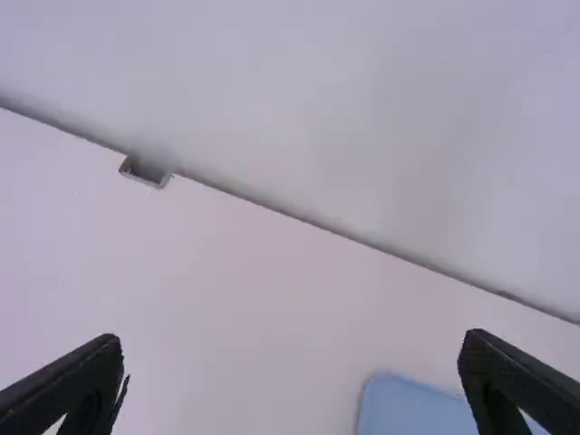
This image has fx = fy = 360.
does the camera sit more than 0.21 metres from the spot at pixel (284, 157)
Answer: Yep
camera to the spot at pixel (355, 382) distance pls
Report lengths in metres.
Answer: Approx. 0.428 metres
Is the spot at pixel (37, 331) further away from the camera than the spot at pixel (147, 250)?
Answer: Nope
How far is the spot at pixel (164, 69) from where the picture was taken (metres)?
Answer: Approx. 0.377 metres
